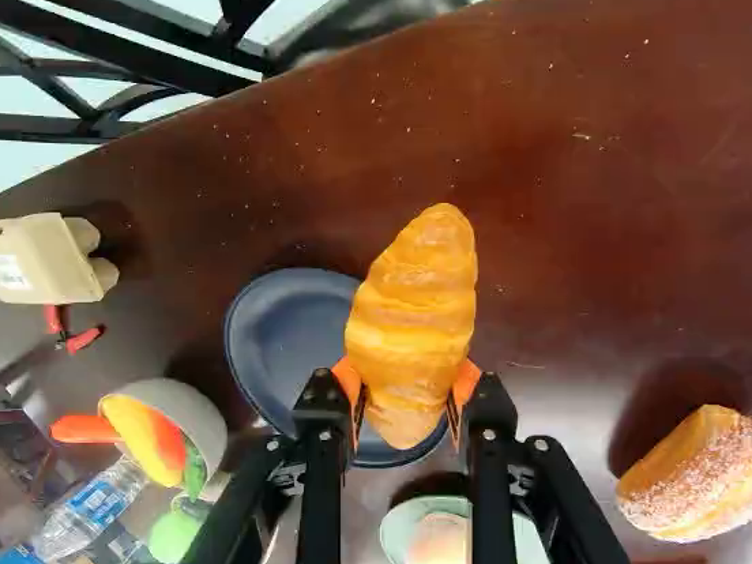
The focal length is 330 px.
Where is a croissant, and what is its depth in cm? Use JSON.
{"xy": [414, 297], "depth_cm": 13.8}
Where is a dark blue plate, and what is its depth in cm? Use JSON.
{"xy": [281, 338], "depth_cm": 34.1}
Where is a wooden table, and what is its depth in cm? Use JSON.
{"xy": [611, 214], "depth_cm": 21.5}
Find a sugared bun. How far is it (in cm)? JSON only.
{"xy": [703, 480], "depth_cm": 22.8}
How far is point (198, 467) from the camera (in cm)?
40.0
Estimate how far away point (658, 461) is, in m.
0.268
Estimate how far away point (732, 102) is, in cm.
17.4
